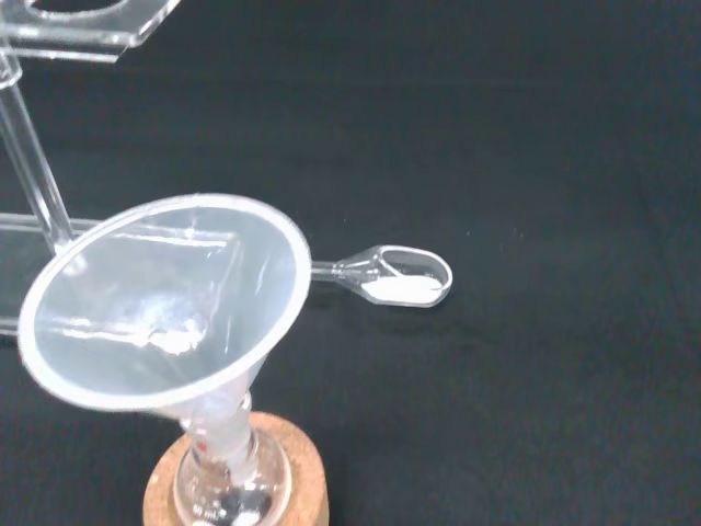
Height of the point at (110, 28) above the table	7.1in.
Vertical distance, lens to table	11.8in.
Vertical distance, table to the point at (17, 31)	7.1in.
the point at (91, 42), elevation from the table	6.9in.
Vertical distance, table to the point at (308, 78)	0.0in.
